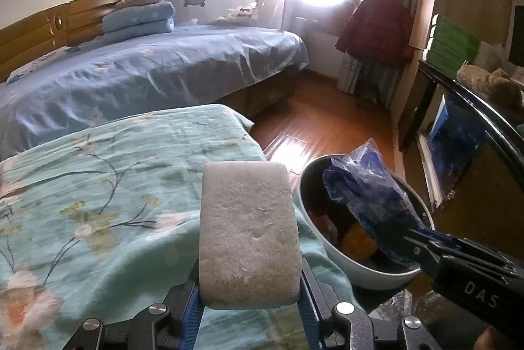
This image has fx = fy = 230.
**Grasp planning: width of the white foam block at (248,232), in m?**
Around 0.044 m

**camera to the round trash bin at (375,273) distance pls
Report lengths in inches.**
Around 7.4 in

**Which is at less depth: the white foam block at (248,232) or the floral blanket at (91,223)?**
The white foam block

